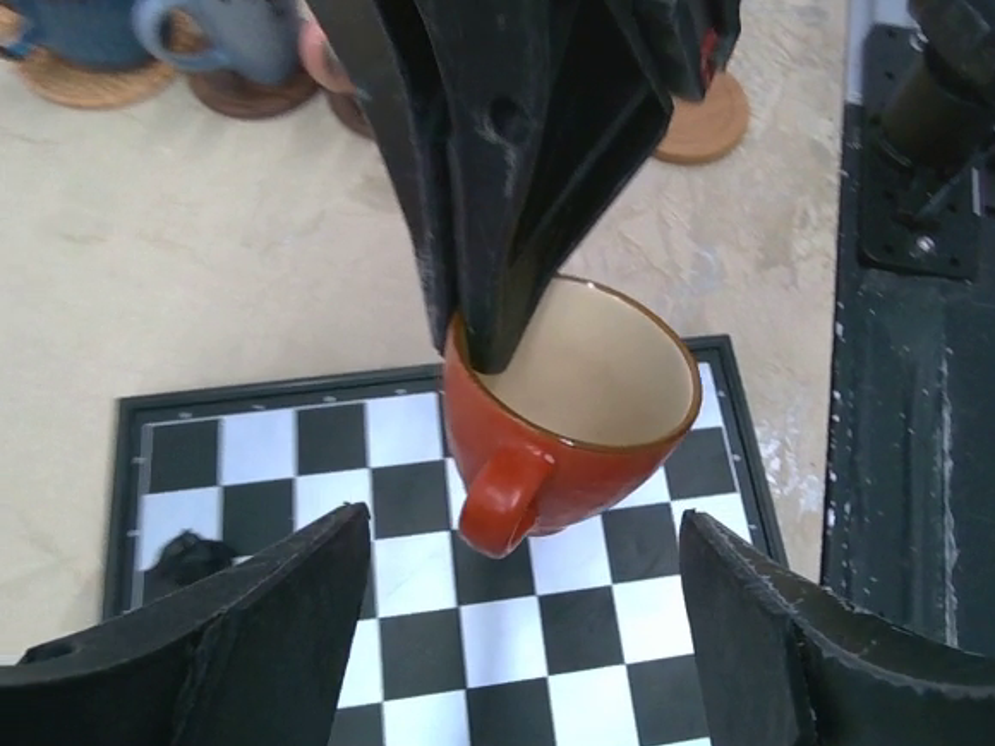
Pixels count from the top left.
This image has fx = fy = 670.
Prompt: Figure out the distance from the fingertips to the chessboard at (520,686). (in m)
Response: 0.176 metres

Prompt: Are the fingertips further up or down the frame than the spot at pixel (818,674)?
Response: up

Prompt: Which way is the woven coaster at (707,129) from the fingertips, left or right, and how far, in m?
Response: 0.106 metres to the right

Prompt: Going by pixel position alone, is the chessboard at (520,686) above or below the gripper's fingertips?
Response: below

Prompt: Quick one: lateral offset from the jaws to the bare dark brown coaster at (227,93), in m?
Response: 0.198 metres to the left

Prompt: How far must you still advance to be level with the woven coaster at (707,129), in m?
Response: 0.343 metres

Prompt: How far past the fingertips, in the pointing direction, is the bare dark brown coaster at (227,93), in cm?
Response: 34.9 centimetres

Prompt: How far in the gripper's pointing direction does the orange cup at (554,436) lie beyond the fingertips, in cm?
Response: 1.4 centimetres

